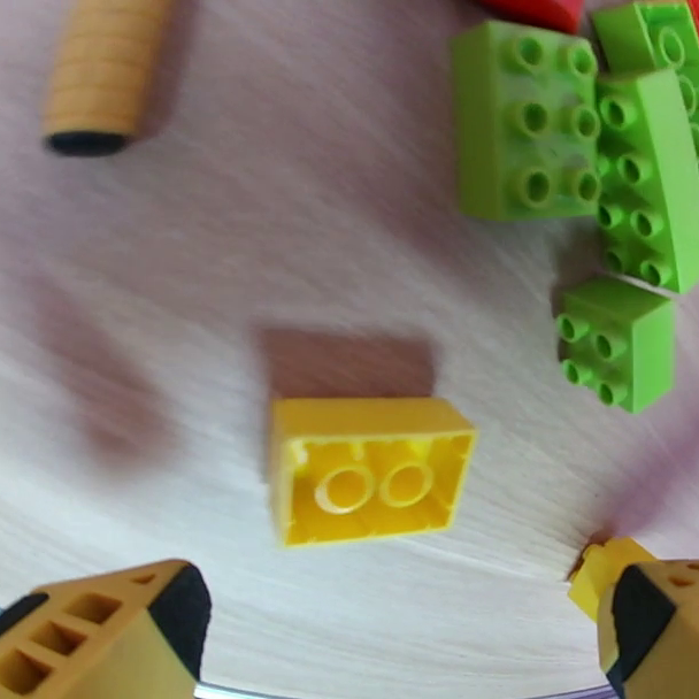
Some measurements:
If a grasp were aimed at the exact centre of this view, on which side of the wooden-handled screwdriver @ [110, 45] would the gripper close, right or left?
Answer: right
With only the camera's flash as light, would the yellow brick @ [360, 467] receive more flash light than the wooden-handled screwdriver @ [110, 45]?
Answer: no
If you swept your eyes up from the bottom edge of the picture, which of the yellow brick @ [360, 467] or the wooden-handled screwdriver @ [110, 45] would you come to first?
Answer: the yellow brick
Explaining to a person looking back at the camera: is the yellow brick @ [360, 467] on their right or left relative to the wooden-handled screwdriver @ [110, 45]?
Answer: left
